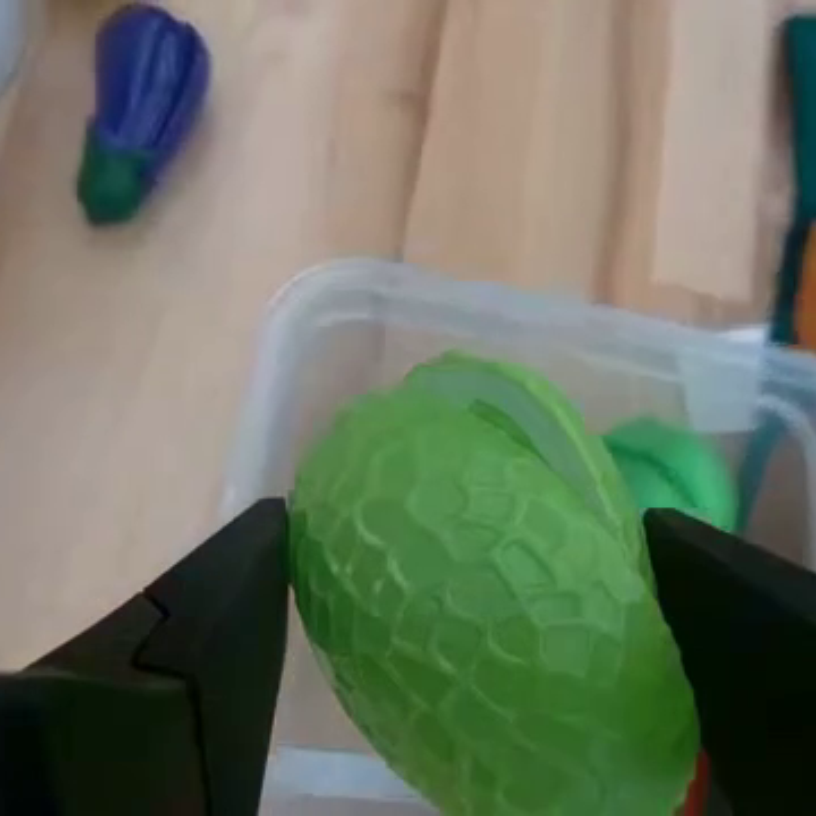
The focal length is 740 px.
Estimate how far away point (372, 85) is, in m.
0.278
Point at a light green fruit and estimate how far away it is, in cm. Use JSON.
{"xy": [481, 613], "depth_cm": 8.4}
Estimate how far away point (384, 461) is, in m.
0.095
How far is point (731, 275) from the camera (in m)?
0.284
